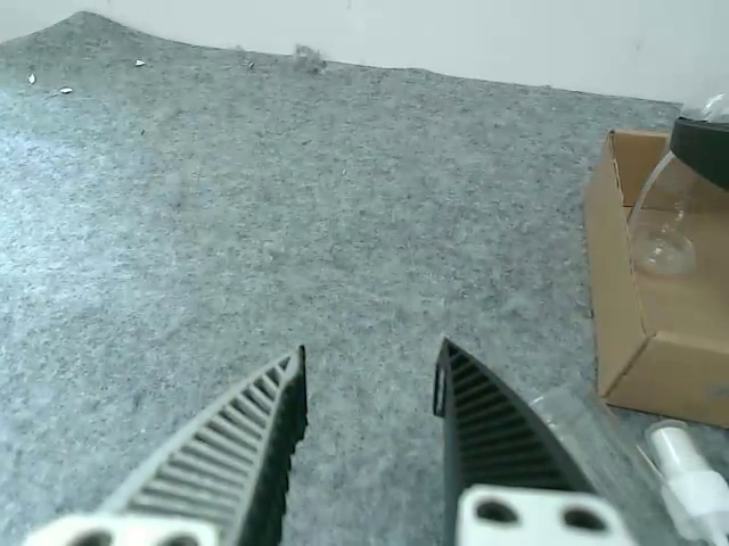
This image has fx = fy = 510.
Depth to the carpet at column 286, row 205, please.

about 31.0cm

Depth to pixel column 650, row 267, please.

about 28.3cm

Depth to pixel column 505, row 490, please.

about 7.7cm

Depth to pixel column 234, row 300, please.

about 25.3cm

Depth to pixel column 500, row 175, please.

about 34.6cm

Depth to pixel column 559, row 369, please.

about 24.1cm

